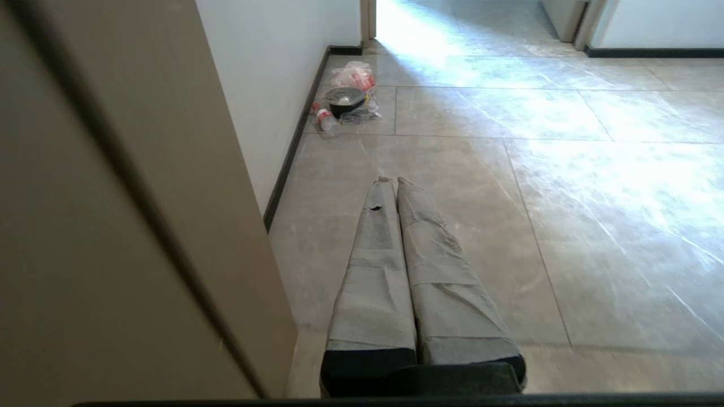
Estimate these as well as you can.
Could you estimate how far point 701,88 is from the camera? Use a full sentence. The distance between the lens and point 701,88 is 1.66 m.
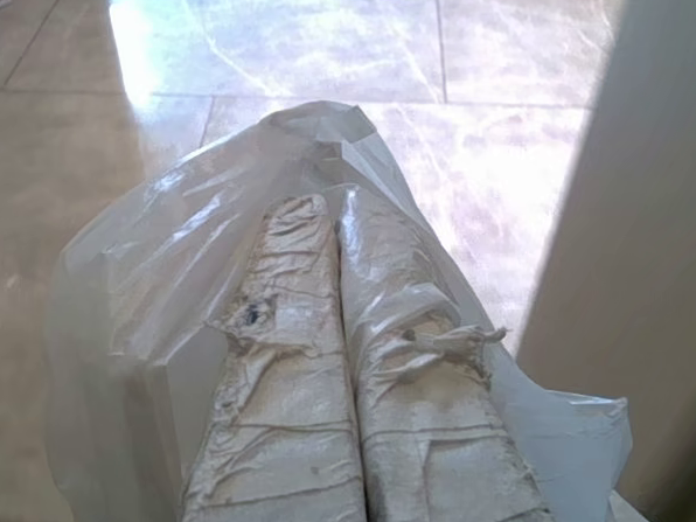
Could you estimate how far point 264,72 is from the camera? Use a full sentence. The distance between the lens and point 264,72 is 1.42 m.
